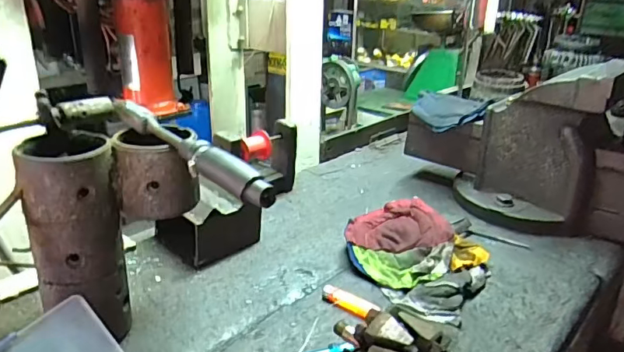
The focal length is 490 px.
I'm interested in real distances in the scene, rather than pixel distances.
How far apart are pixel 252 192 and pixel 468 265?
1.385 feet

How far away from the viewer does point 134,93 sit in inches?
39.78

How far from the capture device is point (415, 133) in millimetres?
1009

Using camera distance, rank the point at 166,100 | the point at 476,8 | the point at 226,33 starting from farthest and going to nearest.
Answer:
the point at 226,33
the point at 476,8
the point at 166,100

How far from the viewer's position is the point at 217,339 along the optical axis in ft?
1.917

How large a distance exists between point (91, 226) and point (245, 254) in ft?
0.957

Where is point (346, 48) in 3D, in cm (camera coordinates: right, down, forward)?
(15.7, -57.6, 223.3)

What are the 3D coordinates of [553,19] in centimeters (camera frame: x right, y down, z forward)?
(78.9, -51.2, 161.0)

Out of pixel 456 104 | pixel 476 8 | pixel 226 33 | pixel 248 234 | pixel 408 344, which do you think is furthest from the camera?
pixel 226 33

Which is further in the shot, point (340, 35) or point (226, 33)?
point (340, 35)

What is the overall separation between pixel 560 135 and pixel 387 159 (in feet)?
1.428

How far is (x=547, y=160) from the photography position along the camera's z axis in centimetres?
82.5

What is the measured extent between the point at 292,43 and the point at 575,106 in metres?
0.614

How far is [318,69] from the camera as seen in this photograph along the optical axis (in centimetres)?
119.2

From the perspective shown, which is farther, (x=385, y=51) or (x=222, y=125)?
(x=385, y=51)

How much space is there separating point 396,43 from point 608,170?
144.2 centimetres

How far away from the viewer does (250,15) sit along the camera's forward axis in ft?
4.285

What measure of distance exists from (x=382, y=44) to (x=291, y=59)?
112.8 cm

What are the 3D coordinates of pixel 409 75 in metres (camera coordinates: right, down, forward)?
(0.359, -0.371, 1.814)

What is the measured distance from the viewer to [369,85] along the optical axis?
2.201 m

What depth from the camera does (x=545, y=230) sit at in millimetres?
842

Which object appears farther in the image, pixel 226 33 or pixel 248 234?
pixel 226 33

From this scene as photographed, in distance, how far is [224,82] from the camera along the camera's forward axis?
54.21 inches
